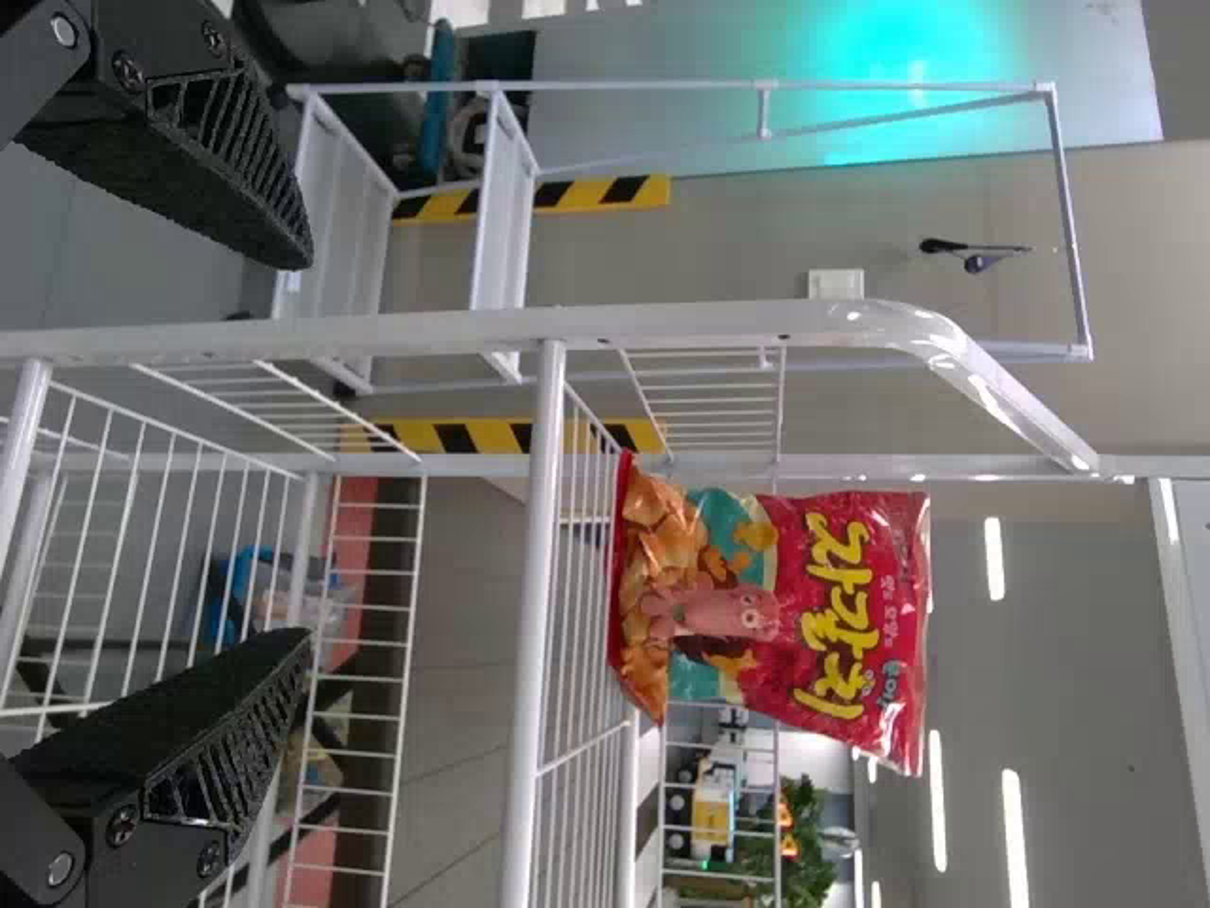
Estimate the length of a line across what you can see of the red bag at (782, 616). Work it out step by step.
Physical size ≈ 19.9 cm
Edge pixels: (614, 595), (923, 634)
Apparent size = √((923 − 614)² + (634 − 595)²) = 311 px
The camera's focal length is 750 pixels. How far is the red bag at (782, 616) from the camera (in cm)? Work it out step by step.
Distance = focal length × physical size / apparent size = 750 × 19.9 / 311 = 48.0 cm
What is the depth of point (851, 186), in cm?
169.8
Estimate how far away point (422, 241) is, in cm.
189.4
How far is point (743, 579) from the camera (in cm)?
47.4
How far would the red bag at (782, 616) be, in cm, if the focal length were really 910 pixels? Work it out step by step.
Distance = focal length × physical size / apparent size = 910 × 19.9 / 311 = 58.2 cm
